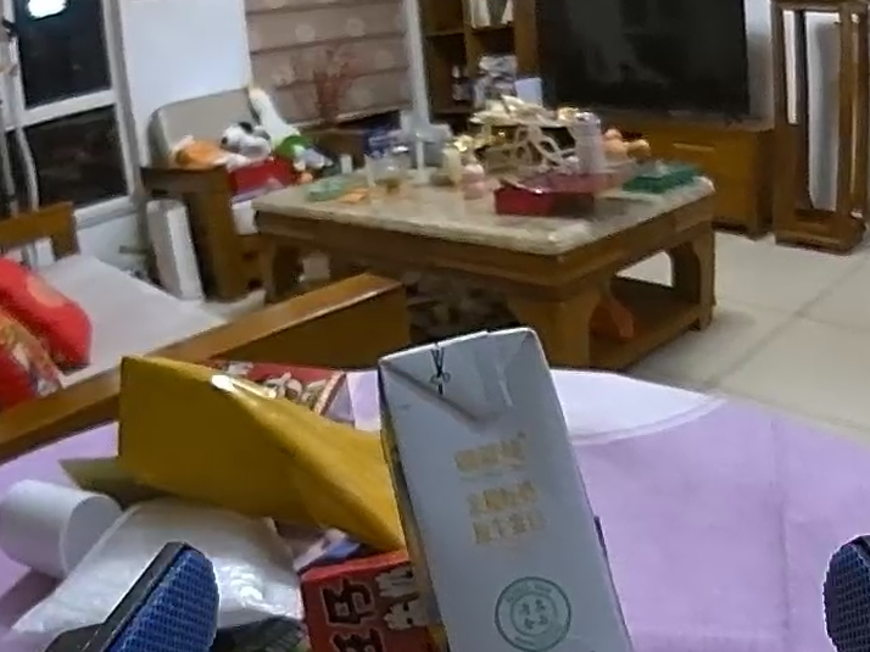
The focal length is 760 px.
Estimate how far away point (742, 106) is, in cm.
312.6
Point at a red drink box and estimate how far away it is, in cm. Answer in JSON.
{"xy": [379, 647], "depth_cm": 18.7}
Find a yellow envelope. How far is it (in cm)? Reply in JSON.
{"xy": [249, 441], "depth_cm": 24.3}
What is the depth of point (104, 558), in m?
0.219
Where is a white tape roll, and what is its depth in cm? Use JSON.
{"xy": [55, 523], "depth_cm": 24.8}
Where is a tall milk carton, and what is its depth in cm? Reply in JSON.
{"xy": [523, 595], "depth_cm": 14.7}
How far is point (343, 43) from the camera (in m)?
3.948
